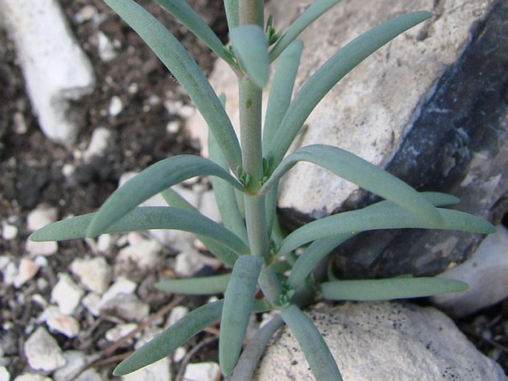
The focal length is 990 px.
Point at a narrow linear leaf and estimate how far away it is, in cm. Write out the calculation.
Location: (146, 224)
Edge pixels: (35, 232), (245, 245)
Span in the image = √((245 − 35)² + (245 − 232)²) = 210 px
Real span ≈ 3.7 cm
Distance from the camera = focal length × real span / span in the image = 990 × 3.7 / 210 = 17.4 cm
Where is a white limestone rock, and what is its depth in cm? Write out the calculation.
Location: (126, 307)
Edge pixels: (101, 304), (149, 310)
Span in the image = √((149 − 101)² + (310 − 304)²) = 48 px
Real span ≈ 1.1 cm
Distance from the camera = focal length × real span / span in the image = 990 × 1.1 / 48 = 22.7 cm
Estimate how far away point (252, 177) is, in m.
0.18
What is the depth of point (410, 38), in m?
0.22
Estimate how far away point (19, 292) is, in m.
0.24
